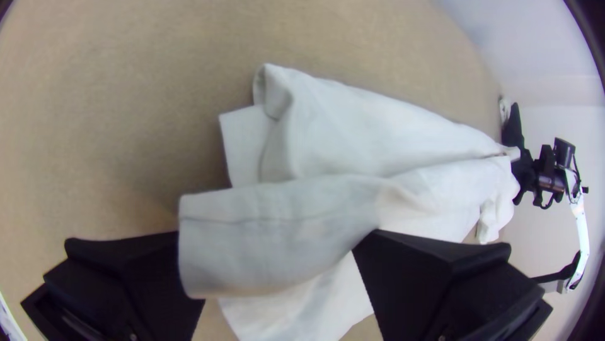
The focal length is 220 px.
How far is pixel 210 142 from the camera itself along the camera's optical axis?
10.5 cm

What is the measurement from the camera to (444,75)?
20.1 centimetres

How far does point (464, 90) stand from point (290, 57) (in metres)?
0.302

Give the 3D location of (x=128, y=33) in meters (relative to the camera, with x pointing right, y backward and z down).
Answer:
(-0.089, -0.078, -0.079)

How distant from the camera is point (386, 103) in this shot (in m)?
0.132

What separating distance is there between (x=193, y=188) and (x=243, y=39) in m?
0.087

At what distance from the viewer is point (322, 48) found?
127 mm

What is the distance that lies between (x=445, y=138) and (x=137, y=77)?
240 mm

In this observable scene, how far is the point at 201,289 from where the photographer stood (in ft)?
0.218

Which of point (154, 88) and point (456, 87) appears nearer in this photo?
point (154, 88)

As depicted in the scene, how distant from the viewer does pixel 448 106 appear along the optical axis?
0.203 m

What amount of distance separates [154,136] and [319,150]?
0.271 ft

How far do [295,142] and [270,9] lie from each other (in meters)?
0.094

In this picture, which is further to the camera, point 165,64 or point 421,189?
point 421,189

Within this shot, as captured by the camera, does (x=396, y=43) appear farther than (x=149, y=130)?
Yes

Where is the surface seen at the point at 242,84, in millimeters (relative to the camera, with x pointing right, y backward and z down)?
(-24, -109, -48)

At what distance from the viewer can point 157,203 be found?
0.312 ft

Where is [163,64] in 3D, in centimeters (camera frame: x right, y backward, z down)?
(-6.5, -9.0, -5.8)

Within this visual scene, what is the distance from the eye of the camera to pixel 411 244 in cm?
5.9

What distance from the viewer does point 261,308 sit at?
0.102 metres

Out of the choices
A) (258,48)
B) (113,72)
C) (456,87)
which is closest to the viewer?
(113,72)

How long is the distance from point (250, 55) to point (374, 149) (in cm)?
9.1

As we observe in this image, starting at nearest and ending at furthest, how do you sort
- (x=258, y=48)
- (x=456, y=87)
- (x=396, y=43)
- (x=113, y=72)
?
(x=113, y=72) → (x=258, y=48) → (x=396, y=43) → (x=456, y=87)
